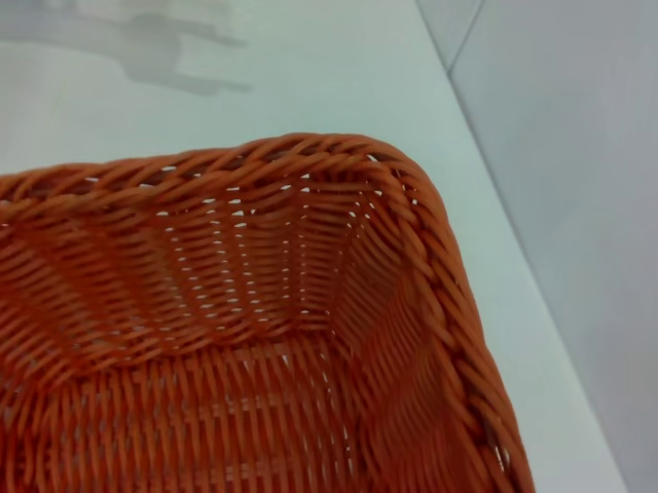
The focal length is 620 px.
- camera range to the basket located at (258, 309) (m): 0.300
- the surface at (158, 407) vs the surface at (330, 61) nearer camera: surface at (158, 407)
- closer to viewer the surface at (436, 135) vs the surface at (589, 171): surface at (589, 171)
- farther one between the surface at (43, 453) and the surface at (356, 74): surface at (356, 74)
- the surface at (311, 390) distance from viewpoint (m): 0.302
